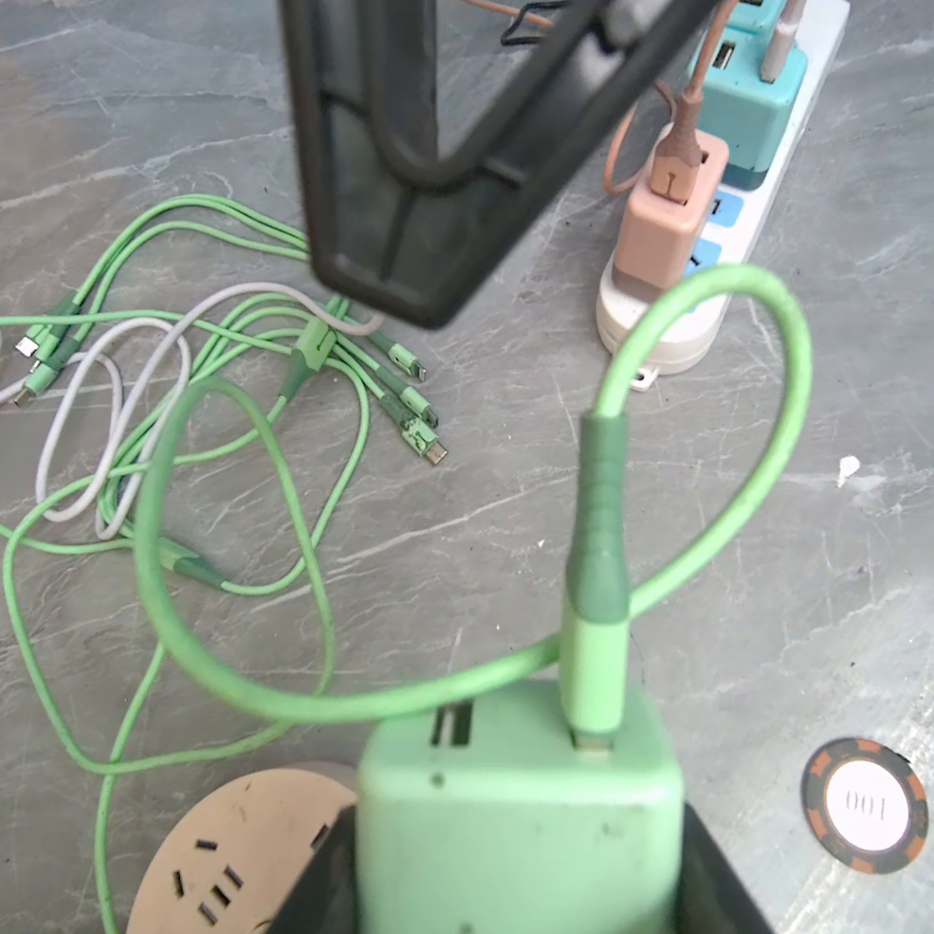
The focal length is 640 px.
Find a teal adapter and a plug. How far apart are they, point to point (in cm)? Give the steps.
Teal adapter: at (517, 833), depth ≈ 7.5 cm
Plug: at (663, 221), depth ≈ 21.7 cm
Gap across the image ≈ 13.0 cm
Depth gap = 21.7 - 7.5 = 14.2 cm
Distance = √(gap across the image² + depth gap²) = √(13.0² + 14.2²) = 19.3 cm
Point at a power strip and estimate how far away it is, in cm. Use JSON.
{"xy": [739, 217], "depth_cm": 26.8}
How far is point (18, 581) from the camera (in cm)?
28.7
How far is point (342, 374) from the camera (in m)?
0.300
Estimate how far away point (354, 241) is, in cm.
6.2
